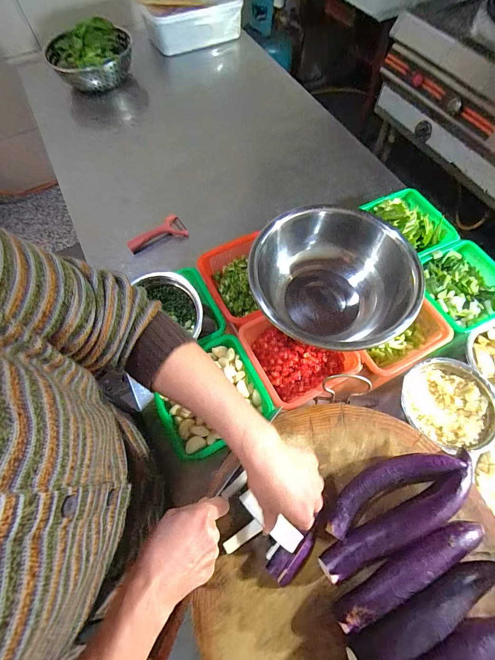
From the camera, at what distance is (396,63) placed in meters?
1.299

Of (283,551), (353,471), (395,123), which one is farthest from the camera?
(395,123)

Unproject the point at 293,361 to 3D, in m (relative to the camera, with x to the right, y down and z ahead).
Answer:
(0.084, 0.057, 0.566)

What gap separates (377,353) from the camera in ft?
1.919

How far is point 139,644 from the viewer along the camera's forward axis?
272mm

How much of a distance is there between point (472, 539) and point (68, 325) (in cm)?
53.4

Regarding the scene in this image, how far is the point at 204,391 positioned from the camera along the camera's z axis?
1.114 feet

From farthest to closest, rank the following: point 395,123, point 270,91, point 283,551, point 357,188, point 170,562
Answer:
point 395,123
point 270,91
point 357,188
point 283,551
point 170,562

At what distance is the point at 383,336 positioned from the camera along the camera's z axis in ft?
1.480

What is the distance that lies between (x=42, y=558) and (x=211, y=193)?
32.18 inches

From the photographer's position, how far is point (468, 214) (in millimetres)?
1501

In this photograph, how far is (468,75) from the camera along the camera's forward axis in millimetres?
1097

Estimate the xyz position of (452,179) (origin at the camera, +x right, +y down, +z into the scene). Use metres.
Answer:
(0.938, -0.690, 1.432)

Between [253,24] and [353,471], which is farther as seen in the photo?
[253,24]

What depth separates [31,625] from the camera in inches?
7.92

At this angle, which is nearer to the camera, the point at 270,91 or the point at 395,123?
the point at 270,91

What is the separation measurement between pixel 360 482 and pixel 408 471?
68 millimetres

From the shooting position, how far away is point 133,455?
430 millimetres

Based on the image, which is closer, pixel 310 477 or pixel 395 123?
pixel 310 477

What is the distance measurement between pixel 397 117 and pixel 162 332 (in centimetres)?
169.0

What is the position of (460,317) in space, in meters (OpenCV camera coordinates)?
(0.415, -0.024, 0.608)

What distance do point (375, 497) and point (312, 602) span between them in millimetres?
153

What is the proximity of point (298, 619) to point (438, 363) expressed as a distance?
43.6 cm
